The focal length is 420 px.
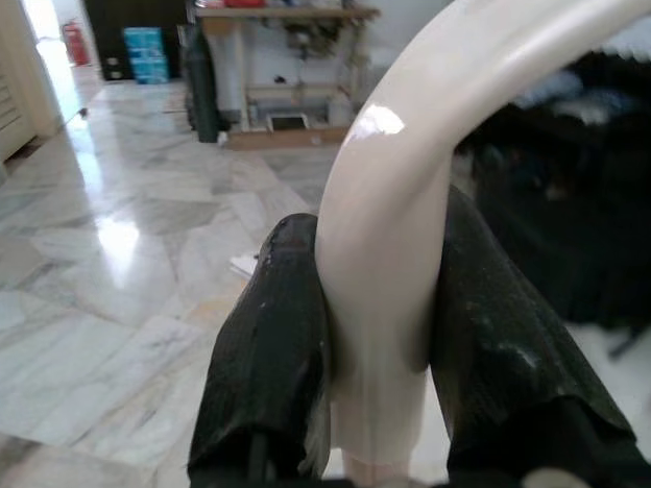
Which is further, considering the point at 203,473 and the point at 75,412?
the point at 75,412

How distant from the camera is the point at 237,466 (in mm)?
63

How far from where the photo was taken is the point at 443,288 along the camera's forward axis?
0.219ft

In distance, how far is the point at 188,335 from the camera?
1.12 meters

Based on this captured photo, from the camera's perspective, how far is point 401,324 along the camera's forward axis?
6.8 cm

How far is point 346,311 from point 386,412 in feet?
0.10

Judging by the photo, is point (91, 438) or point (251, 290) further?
point (91, 438)

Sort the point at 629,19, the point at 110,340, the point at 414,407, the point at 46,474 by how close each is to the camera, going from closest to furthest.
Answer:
the point at 629,19
the point at 414,407
the point at 46,474
the point at 110,340

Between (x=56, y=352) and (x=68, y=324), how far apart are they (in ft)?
0.34

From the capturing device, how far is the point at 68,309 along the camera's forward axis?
1204 mm

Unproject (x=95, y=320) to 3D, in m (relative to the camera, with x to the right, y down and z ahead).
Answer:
(-0.636, 0.211, 1.167)

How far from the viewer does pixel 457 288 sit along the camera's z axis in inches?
2.49

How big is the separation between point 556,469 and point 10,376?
49.32 inches

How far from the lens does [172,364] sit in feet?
3.40

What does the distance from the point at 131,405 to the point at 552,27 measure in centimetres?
107.0

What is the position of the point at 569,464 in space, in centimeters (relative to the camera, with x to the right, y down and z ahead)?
(3.6, 3.3, 6.3)

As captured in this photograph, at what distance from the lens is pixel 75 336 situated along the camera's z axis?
3.654 feet
